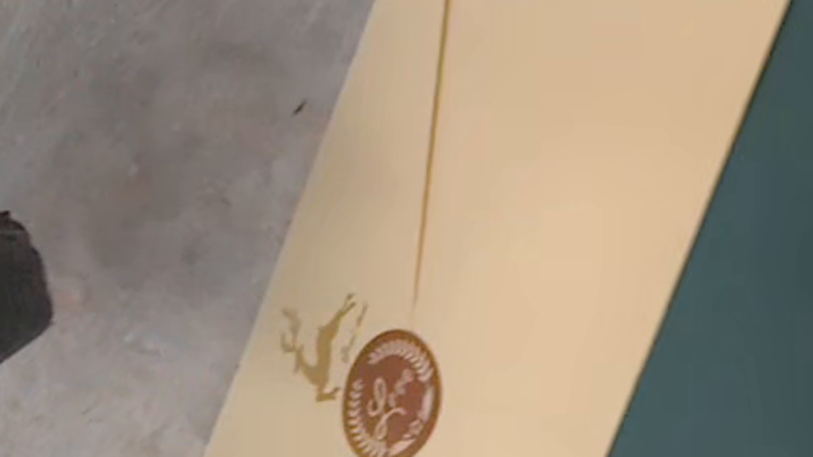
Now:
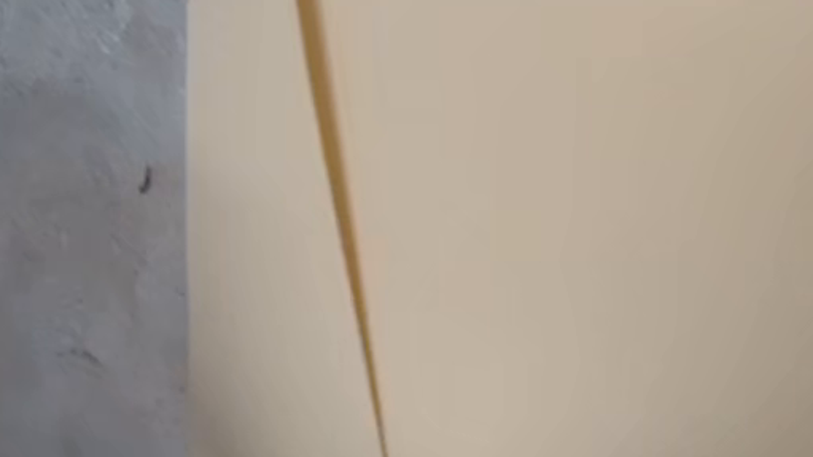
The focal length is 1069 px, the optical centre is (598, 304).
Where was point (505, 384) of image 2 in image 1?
[490, 225]
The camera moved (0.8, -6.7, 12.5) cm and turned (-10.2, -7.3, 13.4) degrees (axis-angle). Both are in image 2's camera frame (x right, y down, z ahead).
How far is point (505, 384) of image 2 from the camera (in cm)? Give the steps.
Same point in image 1: (490, 225)
Lens distortion: small
With the camera's turn undone = (490, 225) rotated by (10.2, 7.3, -13.4) degrees = (586, 44)
Disparity in y = 44 - 384 = -340 px
Pixels from centre = 44 - 304 = -260 px
Depth = (focal length * move down - pixels from centre * move ahead) / disparity = (1069 * (-6.7) - (-260) * 12.5) / (-340) = (-7162.3 - (-3250)) / (-340) = -3912.3 / (-340) = 11.5 cm
